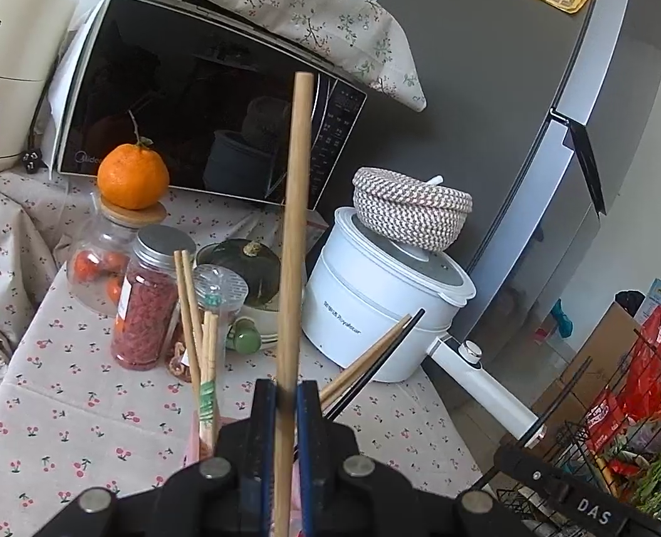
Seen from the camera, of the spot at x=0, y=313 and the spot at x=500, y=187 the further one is the spot at x=500, y=187.
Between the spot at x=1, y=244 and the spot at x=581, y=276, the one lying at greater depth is the spot at x=581, y=276.
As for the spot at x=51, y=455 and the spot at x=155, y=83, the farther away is the spot at x=155, y=83.
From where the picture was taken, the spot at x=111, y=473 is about 24.5 cm away.
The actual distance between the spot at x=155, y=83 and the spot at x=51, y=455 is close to 43.1 cm.
